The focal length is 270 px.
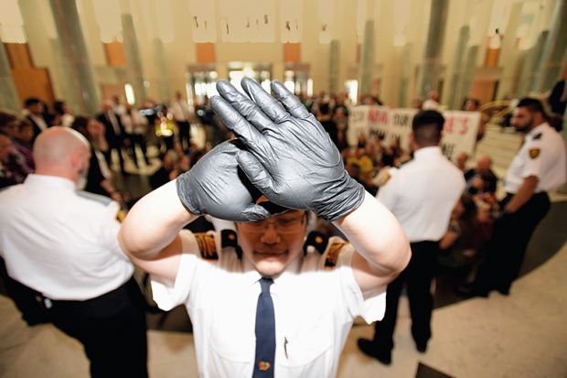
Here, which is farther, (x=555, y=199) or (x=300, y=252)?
(x=555, y=199)

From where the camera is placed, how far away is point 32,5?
570cm

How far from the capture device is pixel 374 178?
433cm

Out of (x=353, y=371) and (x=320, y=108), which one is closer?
(x=353, y=371)

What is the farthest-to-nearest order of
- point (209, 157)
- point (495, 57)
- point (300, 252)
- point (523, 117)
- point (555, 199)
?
1. point (495, 57)
2. point (555, 199)
3. point (523, 117)
4. point (300, 252)
5. point (209, 157)

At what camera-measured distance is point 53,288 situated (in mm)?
1408

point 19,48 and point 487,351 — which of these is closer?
point 487,351

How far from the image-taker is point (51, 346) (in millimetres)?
2348

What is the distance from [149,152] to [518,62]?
13.9 m

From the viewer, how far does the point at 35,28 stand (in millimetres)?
6273

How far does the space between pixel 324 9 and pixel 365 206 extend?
13096 mm

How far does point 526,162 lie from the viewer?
2297 mm

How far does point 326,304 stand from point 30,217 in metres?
1.44

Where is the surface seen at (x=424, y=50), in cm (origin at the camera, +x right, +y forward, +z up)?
(462, 896, 452)

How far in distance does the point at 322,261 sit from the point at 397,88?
45.2 ft

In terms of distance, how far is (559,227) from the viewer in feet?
12.3

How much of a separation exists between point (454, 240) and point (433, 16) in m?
8.40

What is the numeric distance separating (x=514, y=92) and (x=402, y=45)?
474cm

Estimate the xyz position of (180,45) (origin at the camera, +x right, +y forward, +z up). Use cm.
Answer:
(-465, 1238, 649)

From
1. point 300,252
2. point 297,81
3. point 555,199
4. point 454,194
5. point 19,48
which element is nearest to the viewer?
point 300,252

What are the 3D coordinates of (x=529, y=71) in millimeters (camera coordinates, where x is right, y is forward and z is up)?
(7882, 8789, 3758)

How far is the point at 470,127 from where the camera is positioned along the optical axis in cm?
404

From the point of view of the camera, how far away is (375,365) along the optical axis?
2.14 meters
